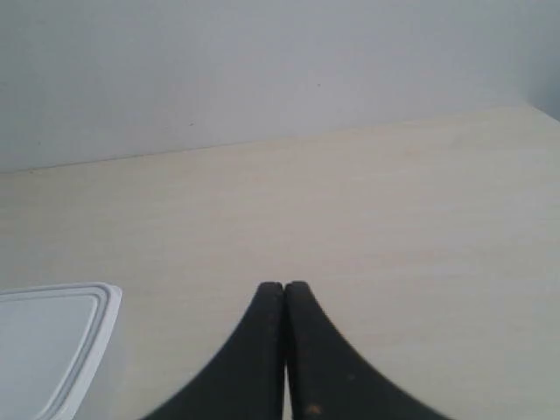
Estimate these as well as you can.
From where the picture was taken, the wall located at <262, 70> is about 64.7 cm away.
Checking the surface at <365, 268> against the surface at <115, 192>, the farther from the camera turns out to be the surface at <115, 192>.
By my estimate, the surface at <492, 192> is 49.7 cm from the camera.
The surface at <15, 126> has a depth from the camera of 68.5 cm.
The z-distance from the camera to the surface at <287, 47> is 63.0 cm.
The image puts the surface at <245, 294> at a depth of 40.3 cm.
